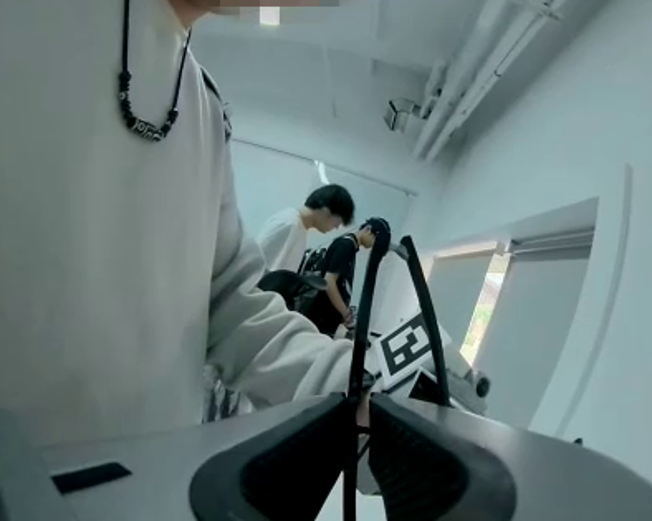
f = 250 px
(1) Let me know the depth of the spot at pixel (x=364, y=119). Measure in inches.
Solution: 93.0 in
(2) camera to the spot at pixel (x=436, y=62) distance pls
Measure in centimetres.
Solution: 151.8 cm
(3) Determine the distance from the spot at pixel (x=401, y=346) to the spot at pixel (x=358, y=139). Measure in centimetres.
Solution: 256.3 cm
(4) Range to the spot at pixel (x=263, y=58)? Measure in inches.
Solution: 95.2 in
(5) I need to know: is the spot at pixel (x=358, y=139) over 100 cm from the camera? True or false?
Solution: True
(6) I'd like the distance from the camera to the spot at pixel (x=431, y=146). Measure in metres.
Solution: 2.144 m
